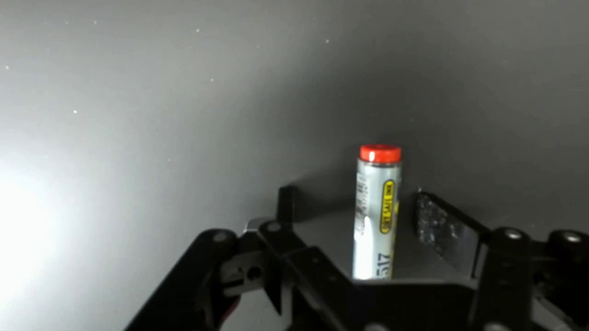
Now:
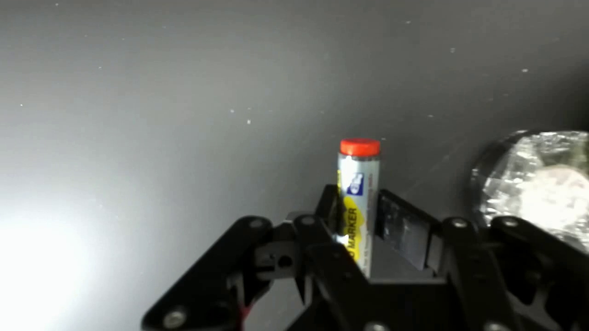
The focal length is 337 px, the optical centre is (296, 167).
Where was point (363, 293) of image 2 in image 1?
on the gripper
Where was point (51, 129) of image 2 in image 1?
[121, 152]
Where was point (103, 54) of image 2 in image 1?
[224, 63]
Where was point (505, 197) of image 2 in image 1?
out of view
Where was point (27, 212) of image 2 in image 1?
[66, 253]
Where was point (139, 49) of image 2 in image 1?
[283, 66]
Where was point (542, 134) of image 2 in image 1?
out of view
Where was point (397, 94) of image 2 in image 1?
out of view
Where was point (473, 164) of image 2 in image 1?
out of view
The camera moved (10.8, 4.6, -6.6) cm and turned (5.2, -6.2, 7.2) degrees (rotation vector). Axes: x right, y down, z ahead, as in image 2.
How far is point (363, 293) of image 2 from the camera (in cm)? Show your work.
In image 1: it moves with the camera, so can't triangulate
Depth by eye ~ 8.1 cm
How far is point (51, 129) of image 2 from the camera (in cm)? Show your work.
In image 1: (121, 152)
Lens distortion: small
Corrected for the turn = (121, 152) rotated by (-5.2, 6.2, -7.2) degrees = (166, 201)
Shift in x = 166 - 51 = 115 px
Pixels from centre = 166 - 296 = -130 px
Depth = (focal length * move right - pixels from centre * move ahead) / shift = (337 * 10.8 - (-130) * (-6.6)) / 115 = (3639.6 - 858) / 115 = 2781.6 / 115 = 24.2 cm
